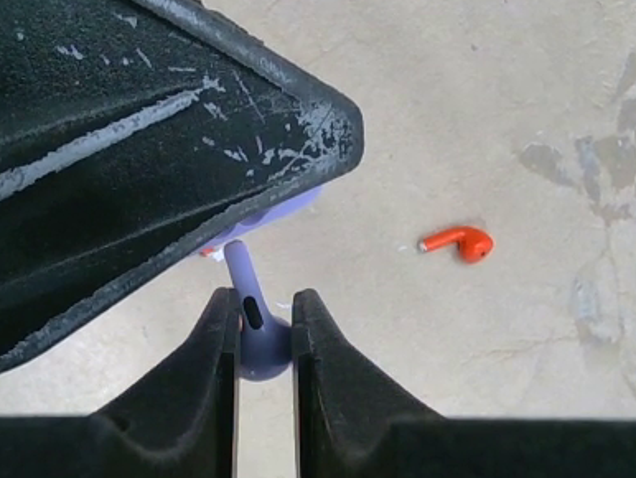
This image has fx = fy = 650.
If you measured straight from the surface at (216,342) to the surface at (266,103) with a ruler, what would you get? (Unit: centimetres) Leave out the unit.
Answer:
4.0
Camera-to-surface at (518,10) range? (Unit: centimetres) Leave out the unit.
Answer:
27.7
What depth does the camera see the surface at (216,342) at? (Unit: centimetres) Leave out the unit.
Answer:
10.6
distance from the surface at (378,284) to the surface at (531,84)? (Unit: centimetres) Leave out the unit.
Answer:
11.0
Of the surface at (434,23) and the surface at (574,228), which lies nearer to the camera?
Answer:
surface at (434,23)
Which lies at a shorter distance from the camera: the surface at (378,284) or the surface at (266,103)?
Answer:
surface at (266,103)
